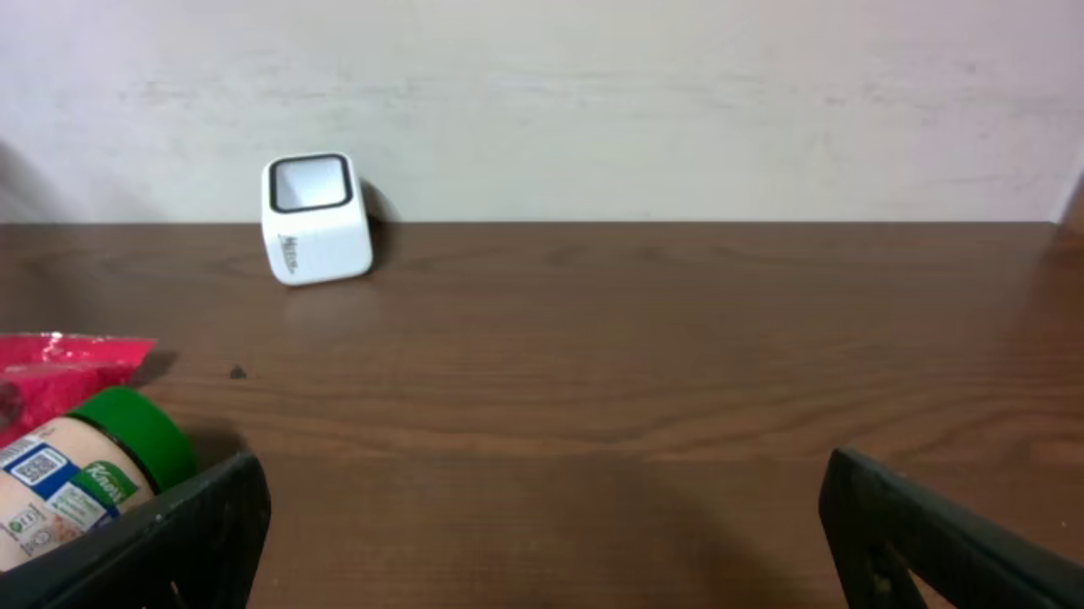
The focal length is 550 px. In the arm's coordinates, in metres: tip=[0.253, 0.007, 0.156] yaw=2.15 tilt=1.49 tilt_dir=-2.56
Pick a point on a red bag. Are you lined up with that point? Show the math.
Red bag: at (58, 366)
Going straight down, the gripper lands: below the picture
Error right in the picture: about -0.306 m
Error up in the picture: about 0.211 m
Picture right, in the arm's axes = (cos(yaw), sin(yaw)) = (cos(2.15), sin(2.15)) = (-0.547, 0.837)
Picture up, in the arm's axes = (-sin(yaw), cos(yaw)) = (-0.837, -0.547)
Move = error right * picture right + error up * picture up = -0.306 * (-0.547, 0.837) + 0.211 * (-0.837, -0.547) = (-0.009, -0.372) m
Target = tip + move = (0.253, 0.007) + (-0.009, -0.372) = (0.244, -0.365) m
Distance to move = sqrt((-0.009)^2 + (-0.372)^2) = 0.372 m
Lined up (within 0.02 m)? 0.372 >= 0.02, so no
